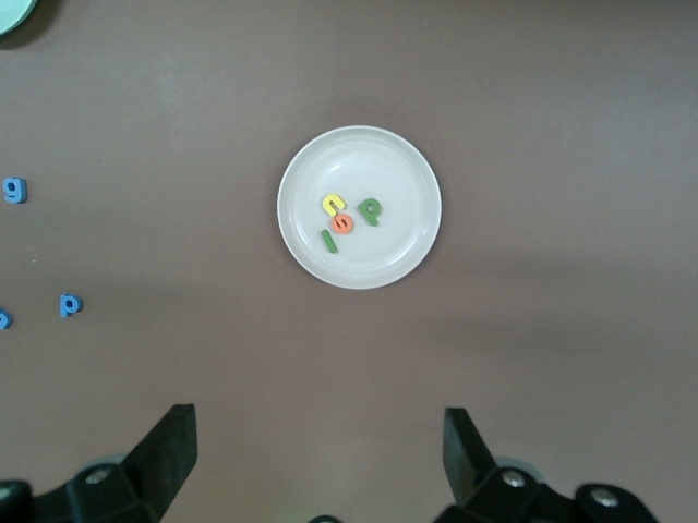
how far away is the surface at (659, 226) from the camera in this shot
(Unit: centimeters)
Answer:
52.0 centimeters
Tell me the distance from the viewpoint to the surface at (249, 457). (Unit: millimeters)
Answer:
630 millimeters
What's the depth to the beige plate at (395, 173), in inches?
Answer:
20.4 inches
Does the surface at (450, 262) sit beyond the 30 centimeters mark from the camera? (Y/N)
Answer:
Y
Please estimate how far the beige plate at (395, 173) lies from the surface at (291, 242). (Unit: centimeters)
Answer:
15.3 centimeters
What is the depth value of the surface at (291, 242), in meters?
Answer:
0.528 meters
